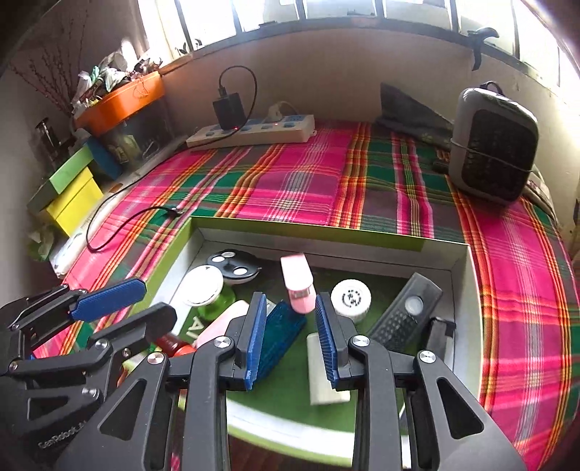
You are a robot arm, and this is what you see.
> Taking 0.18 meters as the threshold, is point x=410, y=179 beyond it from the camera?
Yes.
